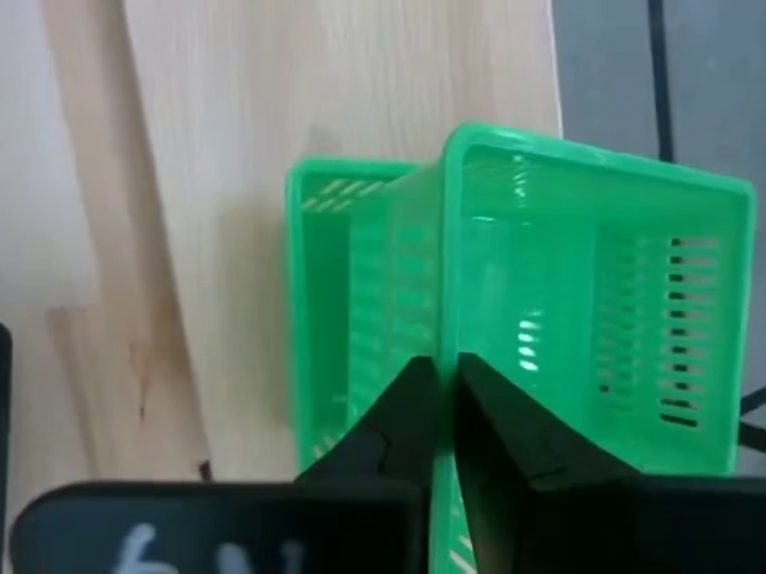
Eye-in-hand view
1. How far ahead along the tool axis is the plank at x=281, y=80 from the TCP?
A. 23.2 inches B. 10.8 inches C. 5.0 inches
C
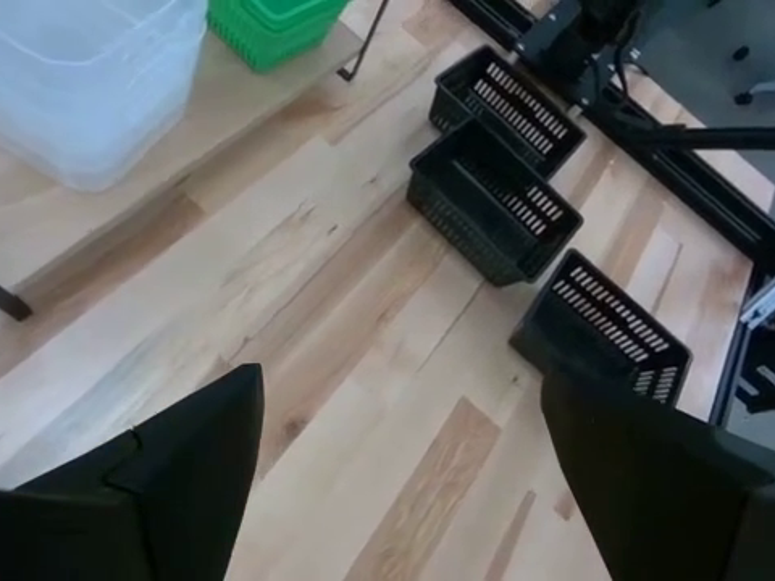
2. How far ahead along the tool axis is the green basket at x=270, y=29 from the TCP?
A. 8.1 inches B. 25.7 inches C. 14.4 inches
C
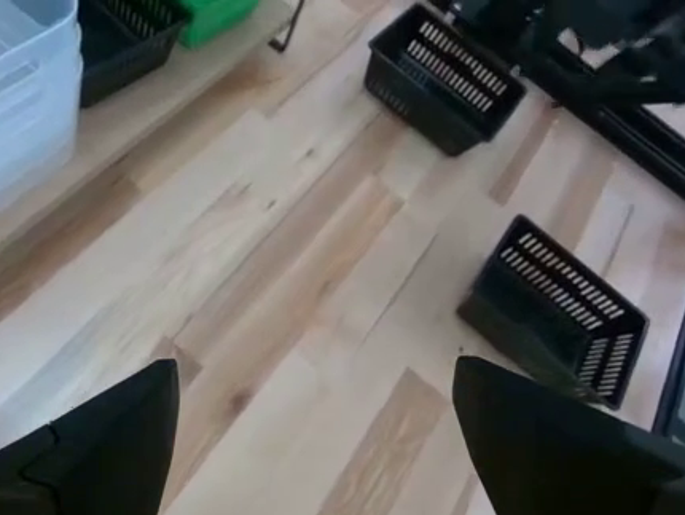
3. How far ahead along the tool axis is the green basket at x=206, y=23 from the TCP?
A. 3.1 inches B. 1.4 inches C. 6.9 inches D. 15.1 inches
D
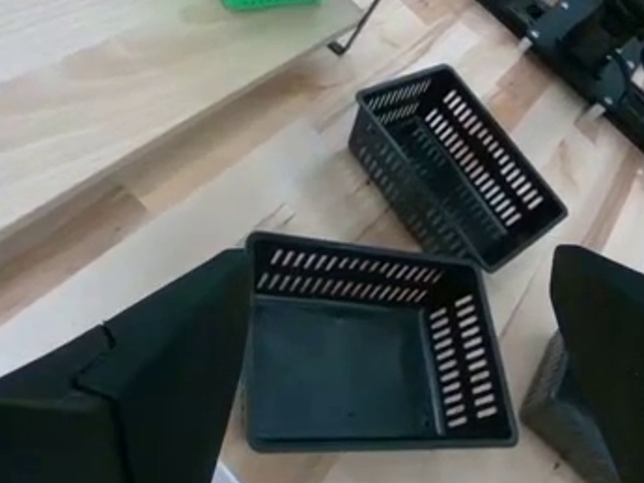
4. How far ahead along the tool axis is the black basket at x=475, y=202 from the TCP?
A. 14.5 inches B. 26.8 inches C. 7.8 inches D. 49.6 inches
A
